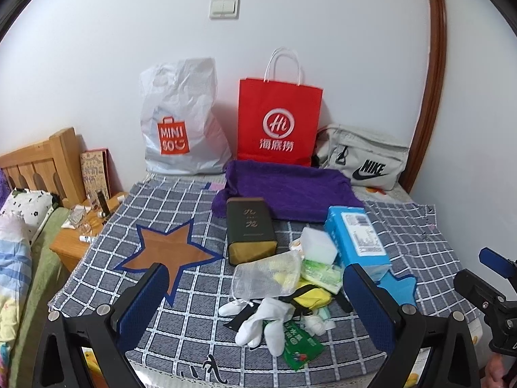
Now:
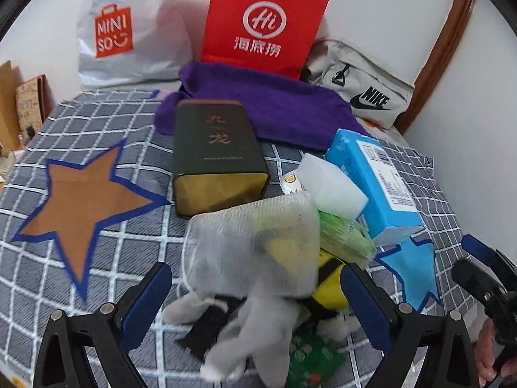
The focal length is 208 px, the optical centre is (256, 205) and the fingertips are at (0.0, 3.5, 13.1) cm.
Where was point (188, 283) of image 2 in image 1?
[234, 296]
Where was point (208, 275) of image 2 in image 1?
[244, 292]
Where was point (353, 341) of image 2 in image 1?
[332, 339]
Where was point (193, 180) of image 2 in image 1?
[238, 245]
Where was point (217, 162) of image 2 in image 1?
[250, 237]
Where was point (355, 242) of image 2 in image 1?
[329, 276]
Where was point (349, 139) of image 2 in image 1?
[335, 213]
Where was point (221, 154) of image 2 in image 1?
[252, 232]
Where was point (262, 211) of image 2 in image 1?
[273, 261]
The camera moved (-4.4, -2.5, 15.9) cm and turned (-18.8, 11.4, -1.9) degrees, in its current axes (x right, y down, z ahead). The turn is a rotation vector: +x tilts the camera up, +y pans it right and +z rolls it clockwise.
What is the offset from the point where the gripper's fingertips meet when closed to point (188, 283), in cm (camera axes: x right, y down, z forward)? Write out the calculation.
In image 1: (234, 296)
Lens distortion: too large to triangulate
Estimated depth: about 14.6 cm
Right of the camera: about -5.3 cm
Down from the camera: about 6.0 cm
From the fingertips = (right, down, depth) - fingertips = (-5.3, 6.0, 14.6) - (0.0, 3.5, 13.1) = (-5.3, 2.5, 1.5) cm
If I closed now, would that point be between the fingertips? no
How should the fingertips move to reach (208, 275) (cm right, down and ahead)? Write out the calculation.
In image 1: (244, 292)
Lens distortion: too large to triangulate
Estimated depth: about 14.7 cm
Right of the camera: about -3.6 cm
Down from the camera: about 5.2 cm
From the fingertips = (right, down, depth) - fingertips = (-3.6, 5.2, 14.7) - (0.0, 3.5, 13.1) = (-3.6, 1.7, 1.6) cm
If I closed now, would that point be between the fingertips? no
